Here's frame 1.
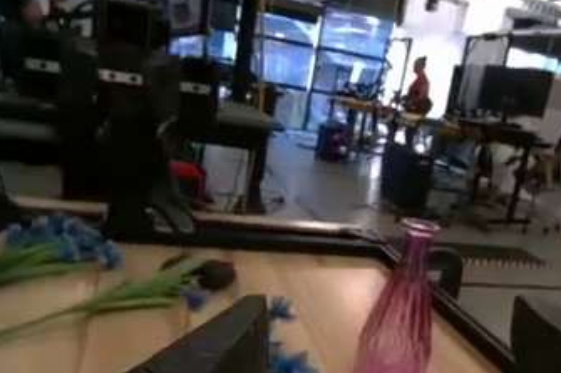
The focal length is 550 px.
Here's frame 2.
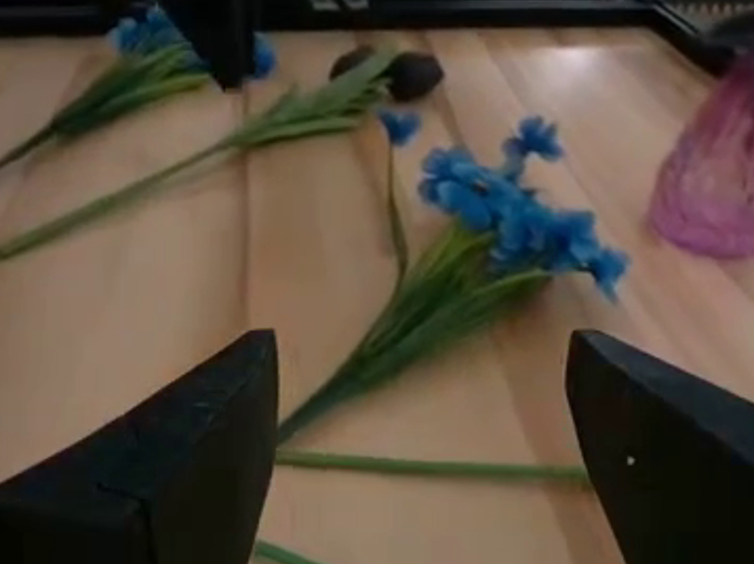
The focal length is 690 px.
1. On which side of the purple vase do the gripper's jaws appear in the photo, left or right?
Left
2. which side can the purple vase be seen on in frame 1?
Right
